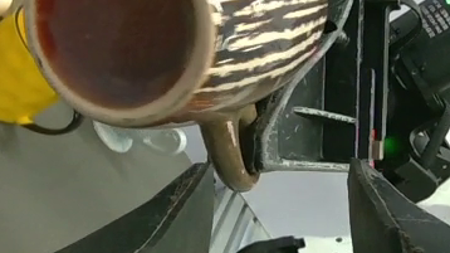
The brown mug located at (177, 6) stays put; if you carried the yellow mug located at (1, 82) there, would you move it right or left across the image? right
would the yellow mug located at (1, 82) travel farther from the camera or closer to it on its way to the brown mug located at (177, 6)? closer
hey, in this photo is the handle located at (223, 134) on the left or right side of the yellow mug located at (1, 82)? right
